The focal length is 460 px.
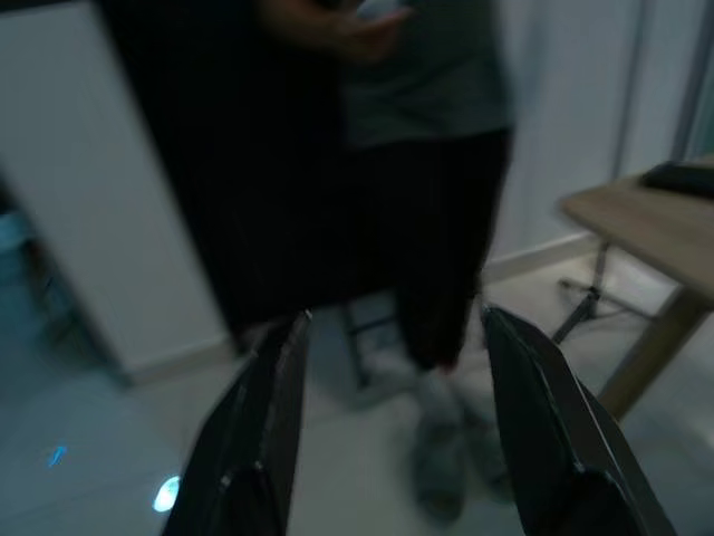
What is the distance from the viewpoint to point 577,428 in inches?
2.79

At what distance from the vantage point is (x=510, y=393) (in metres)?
0.09

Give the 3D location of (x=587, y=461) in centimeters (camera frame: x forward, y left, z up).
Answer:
(6.7, -3.3, -2.9)

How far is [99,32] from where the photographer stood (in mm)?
890

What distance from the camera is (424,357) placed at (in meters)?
1.12

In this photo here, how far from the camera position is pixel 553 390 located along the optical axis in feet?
0.25

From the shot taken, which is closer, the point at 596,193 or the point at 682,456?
the point at 596,193

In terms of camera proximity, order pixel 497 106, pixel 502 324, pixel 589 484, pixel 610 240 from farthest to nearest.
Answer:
pixel 497 106 → pixel 610 240 → pixel 502 324 → pixel 589 484

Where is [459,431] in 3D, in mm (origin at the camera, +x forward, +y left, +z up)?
(1047, -225, -377)

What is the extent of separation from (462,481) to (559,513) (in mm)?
980

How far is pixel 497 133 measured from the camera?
86.3 cm

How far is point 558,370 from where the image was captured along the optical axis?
3.17 inches

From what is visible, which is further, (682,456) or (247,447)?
(682,456)

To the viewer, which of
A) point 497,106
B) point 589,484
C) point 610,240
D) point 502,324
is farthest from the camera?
point 497,106

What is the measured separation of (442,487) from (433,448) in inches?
3.56

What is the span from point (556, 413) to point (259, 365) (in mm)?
52

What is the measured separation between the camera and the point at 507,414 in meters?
0.09

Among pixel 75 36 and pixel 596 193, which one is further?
pixel 75 36

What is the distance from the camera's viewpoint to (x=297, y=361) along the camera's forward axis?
101mm

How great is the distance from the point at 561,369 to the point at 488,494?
3.205 feet

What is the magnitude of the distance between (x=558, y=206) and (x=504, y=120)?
328 millimetres

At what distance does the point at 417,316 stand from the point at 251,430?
0.92 m

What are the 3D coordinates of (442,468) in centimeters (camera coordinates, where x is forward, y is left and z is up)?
(97.3, -17.4, -42.9)
